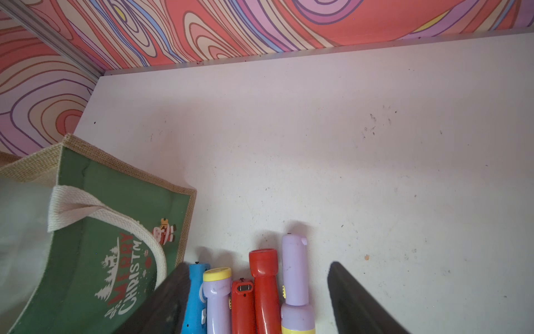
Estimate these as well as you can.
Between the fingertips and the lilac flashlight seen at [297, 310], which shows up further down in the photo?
the lilac flashlight seen at [297, 310]
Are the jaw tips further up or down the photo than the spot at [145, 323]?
up
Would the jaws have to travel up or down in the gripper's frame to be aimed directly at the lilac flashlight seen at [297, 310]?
down
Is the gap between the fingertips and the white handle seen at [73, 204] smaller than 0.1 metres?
no
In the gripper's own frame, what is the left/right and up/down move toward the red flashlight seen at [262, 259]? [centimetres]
right: 0.3 centimetres, down: 15.4 centimetres
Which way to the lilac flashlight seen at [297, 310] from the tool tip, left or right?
right
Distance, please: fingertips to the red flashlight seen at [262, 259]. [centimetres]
20.3 centimetres
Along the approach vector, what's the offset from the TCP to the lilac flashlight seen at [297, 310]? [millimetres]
83 millimetres
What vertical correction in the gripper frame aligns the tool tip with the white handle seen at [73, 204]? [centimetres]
down: 2.5 centimetres
